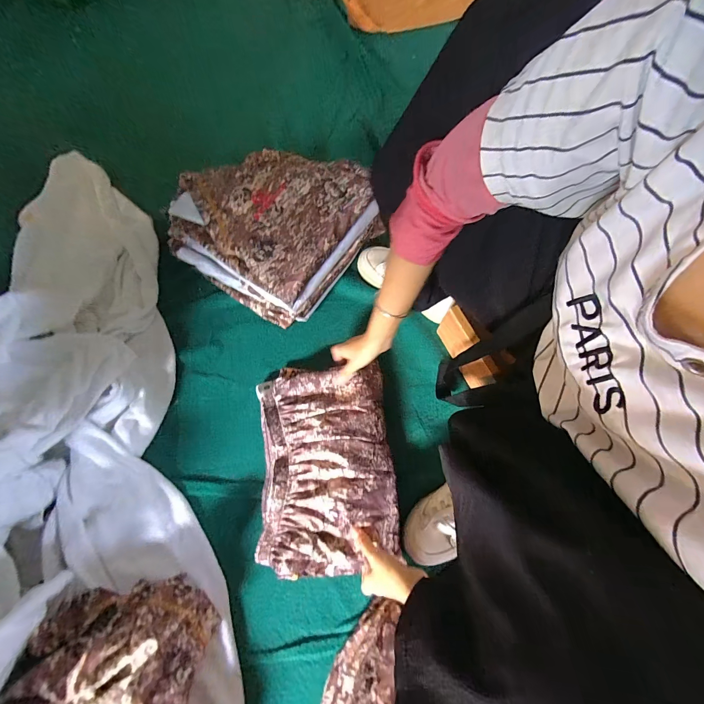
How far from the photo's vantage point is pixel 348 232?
607 millimetres

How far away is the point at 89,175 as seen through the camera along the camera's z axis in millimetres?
766

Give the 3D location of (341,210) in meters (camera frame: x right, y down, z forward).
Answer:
(-0.019, -0.267, 0.591)

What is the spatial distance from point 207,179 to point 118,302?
324 mm

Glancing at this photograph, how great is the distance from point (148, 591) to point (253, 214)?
0.646m

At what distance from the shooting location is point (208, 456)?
0.583m

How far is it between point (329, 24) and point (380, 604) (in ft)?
5.107

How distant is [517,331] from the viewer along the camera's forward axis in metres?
0.396

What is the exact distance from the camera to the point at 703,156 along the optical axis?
0.532ft

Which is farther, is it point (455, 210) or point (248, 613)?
point (248, 613)

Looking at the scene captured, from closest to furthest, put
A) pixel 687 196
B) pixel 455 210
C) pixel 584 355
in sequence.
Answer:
pixel 687 196 → pixel 584 355 → pixel 455 210

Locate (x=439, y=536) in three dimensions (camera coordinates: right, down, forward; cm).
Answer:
(13.9, 29.4, 50.1)

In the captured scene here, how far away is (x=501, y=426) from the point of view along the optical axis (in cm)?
32.4

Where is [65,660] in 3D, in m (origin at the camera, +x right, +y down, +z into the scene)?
(-0.375, 0.404, 0.411)

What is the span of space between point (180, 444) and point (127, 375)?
15.6cm

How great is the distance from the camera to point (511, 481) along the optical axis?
236mm

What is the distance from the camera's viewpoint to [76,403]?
0.523 m

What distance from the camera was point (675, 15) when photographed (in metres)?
0.139

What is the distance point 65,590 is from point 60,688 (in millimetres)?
113

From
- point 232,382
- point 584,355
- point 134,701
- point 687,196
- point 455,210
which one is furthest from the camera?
point 232,382

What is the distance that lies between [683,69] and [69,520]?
2.696 ft

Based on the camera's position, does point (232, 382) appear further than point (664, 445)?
Yes
